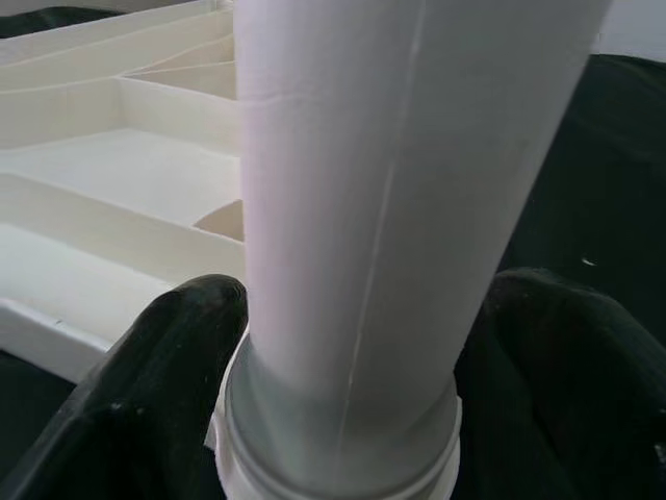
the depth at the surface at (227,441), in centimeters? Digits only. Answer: 8.7
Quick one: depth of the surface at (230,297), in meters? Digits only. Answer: 0.083
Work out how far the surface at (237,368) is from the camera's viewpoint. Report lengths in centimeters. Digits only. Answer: 8.2
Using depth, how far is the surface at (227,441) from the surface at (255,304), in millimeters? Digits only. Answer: 36
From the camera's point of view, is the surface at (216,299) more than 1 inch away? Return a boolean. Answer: True
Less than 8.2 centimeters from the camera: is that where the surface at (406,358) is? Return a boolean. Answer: True
